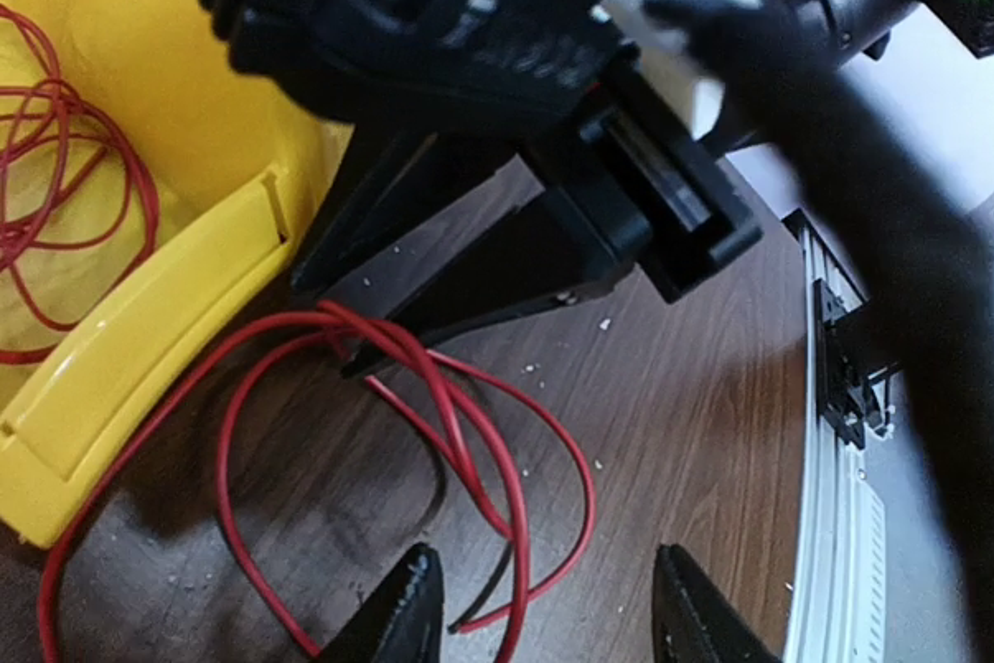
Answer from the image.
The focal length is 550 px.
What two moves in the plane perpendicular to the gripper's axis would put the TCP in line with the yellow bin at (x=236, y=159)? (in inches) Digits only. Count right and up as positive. [-3.5, 2.4]
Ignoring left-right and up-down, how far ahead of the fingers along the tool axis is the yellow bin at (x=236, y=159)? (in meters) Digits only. 0.078
